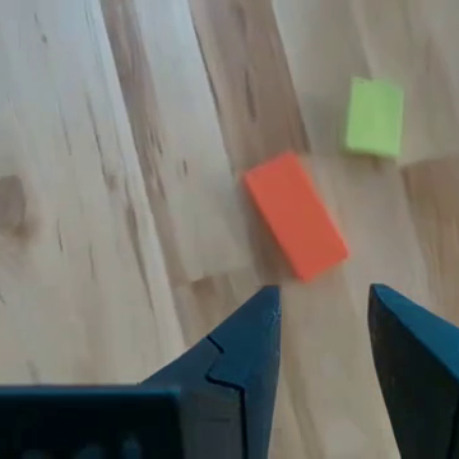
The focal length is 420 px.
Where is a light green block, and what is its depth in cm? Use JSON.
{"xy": [376, 96], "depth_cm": 21.0}
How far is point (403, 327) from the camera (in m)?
0.080
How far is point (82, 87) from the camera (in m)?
0.204
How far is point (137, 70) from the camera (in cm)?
20.8
